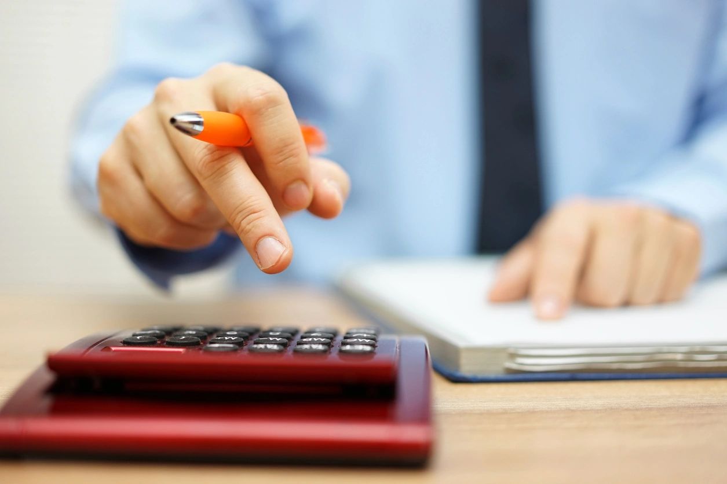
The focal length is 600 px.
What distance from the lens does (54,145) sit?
1378 millimetres

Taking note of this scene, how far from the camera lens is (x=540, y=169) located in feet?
2.39

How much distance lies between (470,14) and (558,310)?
485 mm

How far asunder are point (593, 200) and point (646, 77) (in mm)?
344

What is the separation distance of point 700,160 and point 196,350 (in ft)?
1.90

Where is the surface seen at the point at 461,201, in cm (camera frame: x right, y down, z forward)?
(12, -5, 75)

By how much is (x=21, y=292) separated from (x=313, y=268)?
324 millimetres

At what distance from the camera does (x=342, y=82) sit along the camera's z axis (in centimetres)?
74

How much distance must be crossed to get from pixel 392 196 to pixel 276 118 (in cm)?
50

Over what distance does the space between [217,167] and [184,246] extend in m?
0.11

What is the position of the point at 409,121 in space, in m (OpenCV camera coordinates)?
(0.06, -0.15, 0.74)

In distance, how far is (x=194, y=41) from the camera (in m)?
0.63

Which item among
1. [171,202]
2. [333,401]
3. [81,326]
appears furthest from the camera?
[81,326]

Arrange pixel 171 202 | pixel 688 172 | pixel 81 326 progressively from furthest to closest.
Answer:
pixel 688 172, pixel 81 326, pixel 171 202

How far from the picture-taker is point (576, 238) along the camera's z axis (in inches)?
16.4

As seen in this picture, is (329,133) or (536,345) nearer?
(536,345)

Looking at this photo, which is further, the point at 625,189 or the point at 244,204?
the point at 625,189

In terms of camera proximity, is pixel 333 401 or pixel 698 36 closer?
pixel 333 401

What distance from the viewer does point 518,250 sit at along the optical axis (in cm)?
47

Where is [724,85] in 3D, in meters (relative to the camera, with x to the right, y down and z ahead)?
(0.45, -0.19, 0.74)

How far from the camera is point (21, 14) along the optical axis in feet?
4.35

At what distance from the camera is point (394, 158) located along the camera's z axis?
2.46 feet

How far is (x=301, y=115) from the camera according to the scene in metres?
0.78
